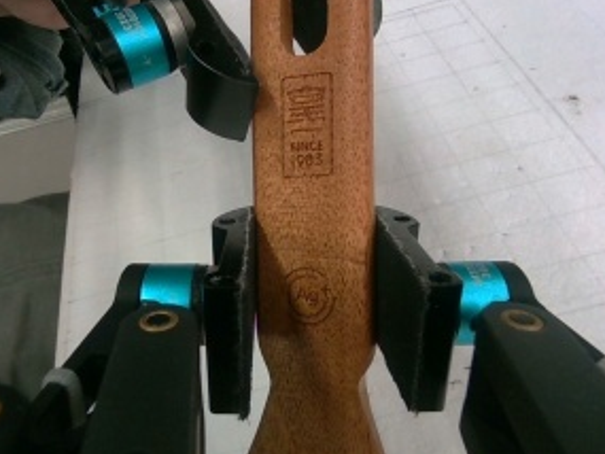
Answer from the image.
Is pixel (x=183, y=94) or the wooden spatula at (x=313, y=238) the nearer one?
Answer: The wooden spatula at (x=313, y=238)
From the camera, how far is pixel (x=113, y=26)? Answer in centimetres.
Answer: 9.1 cm
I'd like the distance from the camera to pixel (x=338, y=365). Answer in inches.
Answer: 3.4 in
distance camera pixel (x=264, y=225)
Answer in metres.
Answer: 0.089 m
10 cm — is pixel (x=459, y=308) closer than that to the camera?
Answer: Yes
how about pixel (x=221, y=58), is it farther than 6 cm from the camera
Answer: Yes
